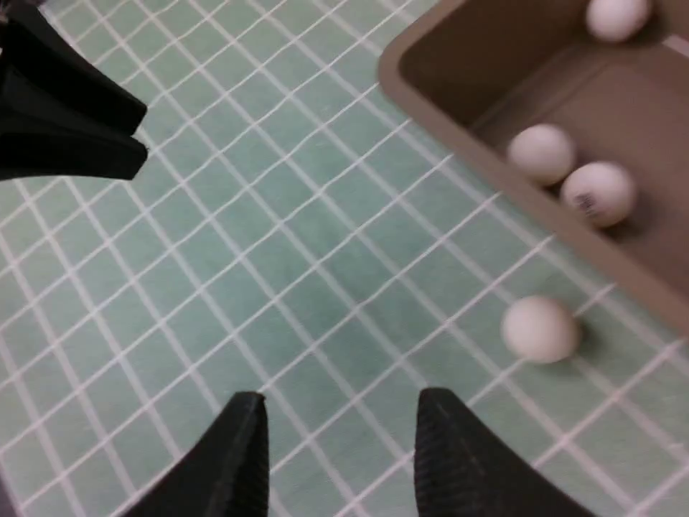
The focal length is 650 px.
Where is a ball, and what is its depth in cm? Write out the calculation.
Location: (542, 336)
Opposite edges: (530, 360), (551, 299)
Size in the image = √((551 - 530)² + (360 - 299)²) = 65 px
Physical size ≈ 3.8 cm
Depth = focal length × physical size / size in the image = 650 × 3.8 / 65 = 38.0 cm
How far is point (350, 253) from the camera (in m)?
0.475
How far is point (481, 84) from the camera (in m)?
0.482
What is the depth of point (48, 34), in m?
0.277
